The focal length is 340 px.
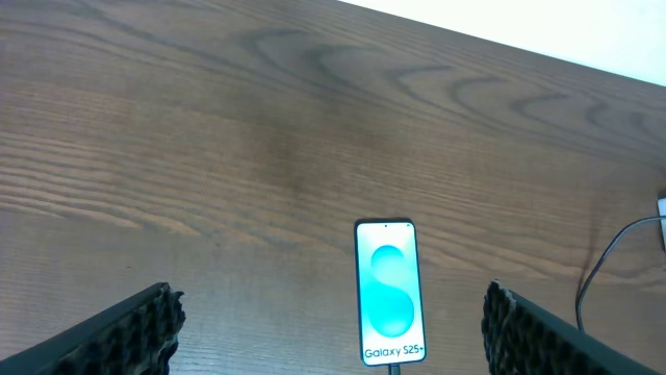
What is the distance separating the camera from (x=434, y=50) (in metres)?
0.492

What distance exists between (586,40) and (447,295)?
437 millimetres

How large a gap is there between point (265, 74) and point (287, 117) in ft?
0.206

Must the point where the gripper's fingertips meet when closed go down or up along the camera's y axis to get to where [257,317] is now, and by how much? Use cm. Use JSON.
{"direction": "down", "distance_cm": 10.4}

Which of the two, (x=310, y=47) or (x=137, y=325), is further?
(x=310, y=47)

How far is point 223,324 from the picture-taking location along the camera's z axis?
351 millimetres

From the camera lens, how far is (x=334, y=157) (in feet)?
1.377

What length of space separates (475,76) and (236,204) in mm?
383

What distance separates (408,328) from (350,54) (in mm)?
355

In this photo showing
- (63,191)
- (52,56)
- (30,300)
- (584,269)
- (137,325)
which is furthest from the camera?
(584,269)

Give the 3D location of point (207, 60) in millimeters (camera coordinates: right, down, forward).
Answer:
(-158, -156, 415)

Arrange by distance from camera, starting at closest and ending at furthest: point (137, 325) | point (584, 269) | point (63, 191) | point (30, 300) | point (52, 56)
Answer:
point (137, 325), point (30, 300), point (63, 191), point (52, 56), point (584, 269)

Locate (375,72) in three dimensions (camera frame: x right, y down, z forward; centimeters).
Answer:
(5.4, -15.7, 46.1)

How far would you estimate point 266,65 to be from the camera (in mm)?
430

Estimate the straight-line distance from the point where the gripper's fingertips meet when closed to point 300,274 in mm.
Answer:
293

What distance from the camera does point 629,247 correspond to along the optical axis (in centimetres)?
48.2

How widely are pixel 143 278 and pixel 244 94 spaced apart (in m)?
0.235

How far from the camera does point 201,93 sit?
404 mm

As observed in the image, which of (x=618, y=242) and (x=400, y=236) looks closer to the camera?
(x=400, y=236)

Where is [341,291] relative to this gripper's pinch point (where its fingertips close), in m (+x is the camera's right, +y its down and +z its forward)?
(0.008, 0.084, 0.289)

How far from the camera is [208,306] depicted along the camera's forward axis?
35.2 centimetres

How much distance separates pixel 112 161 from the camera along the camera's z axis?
36.5 centimetres

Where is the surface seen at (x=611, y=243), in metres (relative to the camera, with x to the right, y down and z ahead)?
(0.394, 0.079, 0.478)

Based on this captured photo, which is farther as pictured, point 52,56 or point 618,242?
point 618,242

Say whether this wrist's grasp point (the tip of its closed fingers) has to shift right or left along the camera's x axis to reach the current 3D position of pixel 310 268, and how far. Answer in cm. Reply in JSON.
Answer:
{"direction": "left", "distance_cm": 2.8}

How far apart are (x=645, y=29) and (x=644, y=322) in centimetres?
40.8

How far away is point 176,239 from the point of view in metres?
0.361
